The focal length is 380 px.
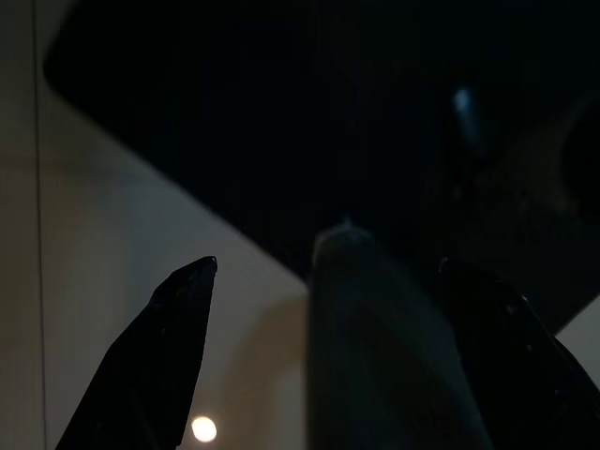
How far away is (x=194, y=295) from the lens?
3.60 inches

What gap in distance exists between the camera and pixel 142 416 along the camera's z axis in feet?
0.213

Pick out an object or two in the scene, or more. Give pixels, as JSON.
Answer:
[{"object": "dim grey cylinder", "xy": [374, 346]}]

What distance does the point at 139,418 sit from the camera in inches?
2.55

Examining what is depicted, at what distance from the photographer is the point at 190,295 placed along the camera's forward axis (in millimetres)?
89
